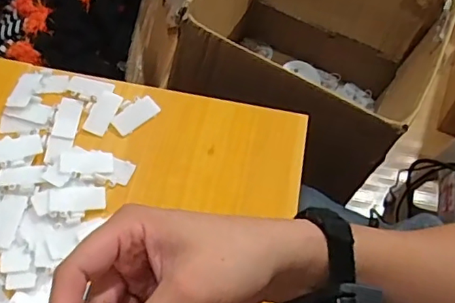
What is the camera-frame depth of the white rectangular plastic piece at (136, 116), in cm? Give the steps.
Edges: (114, 129), (154, 100)
Real size across the line of sight ≈ 4.9 cm
Apparent size = √((154 - 114)² + (129 - 100)²) = 49 px
Focal length ≈ 520 px
Distance from the camera = focal length · real size / apparent size = 520 · 4.9 / 49 = 52.0 cm
